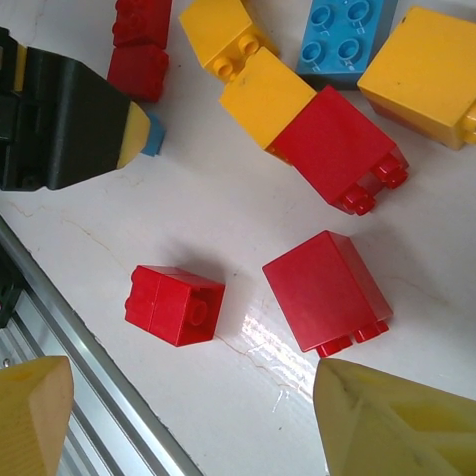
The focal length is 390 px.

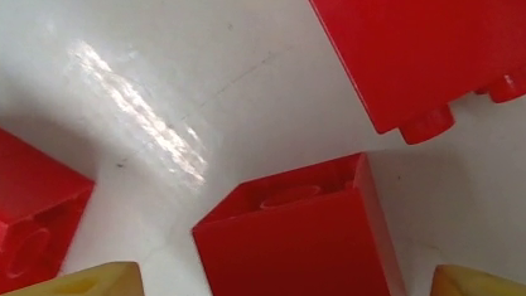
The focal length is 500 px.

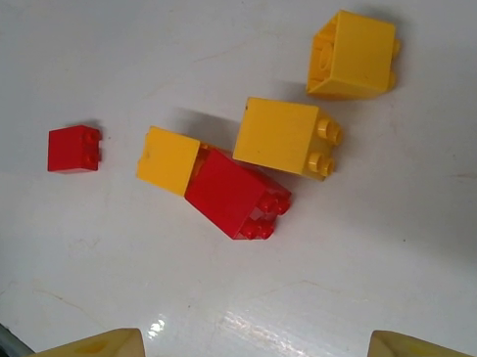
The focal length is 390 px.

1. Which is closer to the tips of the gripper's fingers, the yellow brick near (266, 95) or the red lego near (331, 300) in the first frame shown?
the red lego
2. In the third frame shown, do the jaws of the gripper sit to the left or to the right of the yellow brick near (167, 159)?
right
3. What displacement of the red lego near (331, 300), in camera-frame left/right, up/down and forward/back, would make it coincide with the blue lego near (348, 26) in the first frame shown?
right: 1.4 cm, up: 11.4 cm, forward: 1.8 cm
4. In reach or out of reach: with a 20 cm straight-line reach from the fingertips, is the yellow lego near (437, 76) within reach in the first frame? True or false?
true
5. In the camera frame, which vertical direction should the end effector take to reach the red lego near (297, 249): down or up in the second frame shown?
up
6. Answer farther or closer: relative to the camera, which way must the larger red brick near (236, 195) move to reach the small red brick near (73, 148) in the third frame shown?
farther
